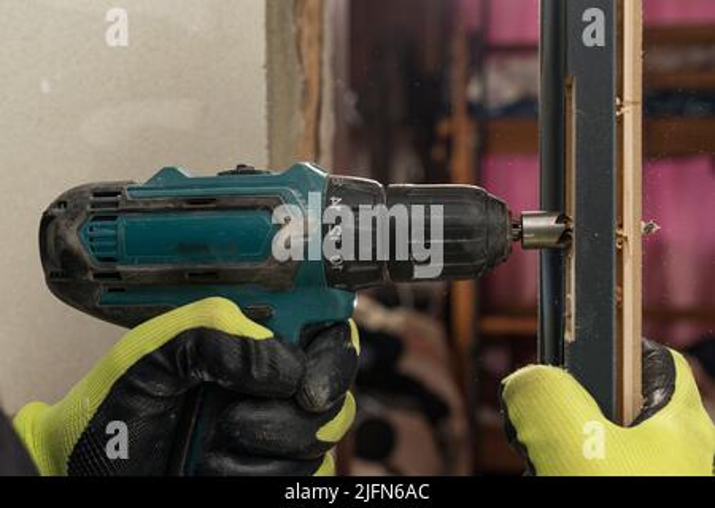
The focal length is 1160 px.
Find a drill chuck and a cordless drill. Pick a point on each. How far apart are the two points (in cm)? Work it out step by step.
Drill chuck: pixel (418, 234), depth ≈ 47.4 cm
Cordless drill: pixel (245, 235), depth ≈ 47.6 cm
Offset across the image ≈ 7.1 cm
Depth offset = 47.6 - 47.4 = 0.2 cm
Distance = sqrt(offset across the image^2 + depth offset^2) = sqrt(7.1^2 + 0.2^2) = 7.1 cm
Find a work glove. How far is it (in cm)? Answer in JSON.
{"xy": [189, 359], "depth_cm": 47.4}
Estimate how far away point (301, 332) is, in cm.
48.7
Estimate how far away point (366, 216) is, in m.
0.476
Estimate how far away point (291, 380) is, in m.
0.473
